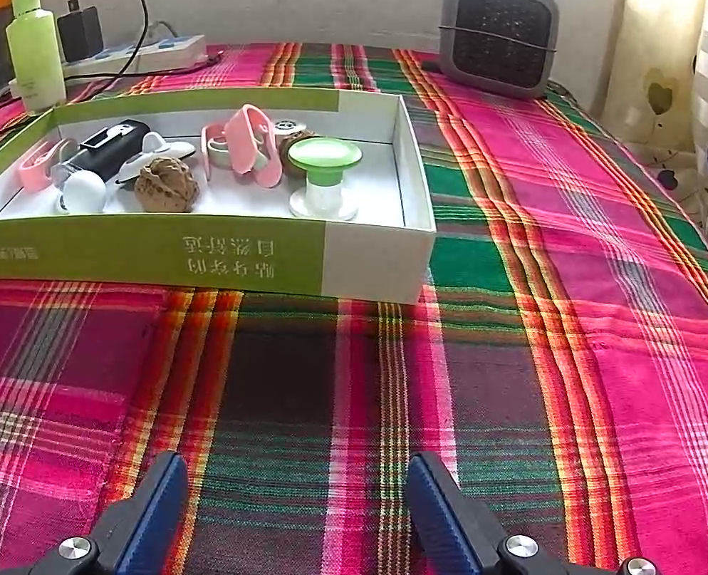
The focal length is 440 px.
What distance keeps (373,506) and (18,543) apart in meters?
0.110

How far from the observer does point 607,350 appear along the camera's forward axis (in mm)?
165

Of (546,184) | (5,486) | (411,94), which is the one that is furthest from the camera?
(411,94)

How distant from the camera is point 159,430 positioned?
12.1 centimetres

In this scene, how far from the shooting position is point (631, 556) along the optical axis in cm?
10.2

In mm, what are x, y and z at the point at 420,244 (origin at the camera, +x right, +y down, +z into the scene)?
(23, -15, 149)

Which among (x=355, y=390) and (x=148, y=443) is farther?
(x=355, y=390)

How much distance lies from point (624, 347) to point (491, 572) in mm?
143

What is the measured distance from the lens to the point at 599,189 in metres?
0.281

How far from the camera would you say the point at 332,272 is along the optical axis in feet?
0.520

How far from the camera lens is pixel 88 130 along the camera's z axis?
25.4 cm

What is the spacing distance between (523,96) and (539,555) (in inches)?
17.71

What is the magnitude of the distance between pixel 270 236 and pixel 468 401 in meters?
0.087

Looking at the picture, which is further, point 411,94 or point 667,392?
point 411,94

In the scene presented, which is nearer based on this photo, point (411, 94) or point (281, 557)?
point (281, 557)

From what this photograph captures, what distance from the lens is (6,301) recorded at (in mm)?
153

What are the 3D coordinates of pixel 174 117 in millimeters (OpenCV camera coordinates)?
(-112, -115, 255)

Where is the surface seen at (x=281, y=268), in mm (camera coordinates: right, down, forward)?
(-26, -7, 158)

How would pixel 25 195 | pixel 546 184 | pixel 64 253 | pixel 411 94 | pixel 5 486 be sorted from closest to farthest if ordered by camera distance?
1. pixel 5 486
2. pixel 64 253
3. pixel 25 195
4. pixel 546 184
5. pixel 411 94

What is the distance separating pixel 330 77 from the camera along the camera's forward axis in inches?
15.29

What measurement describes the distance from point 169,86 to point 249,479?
0.381 metres

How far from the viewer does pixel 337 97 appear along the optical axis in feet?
0.824

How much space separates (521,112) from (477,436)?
352 mm
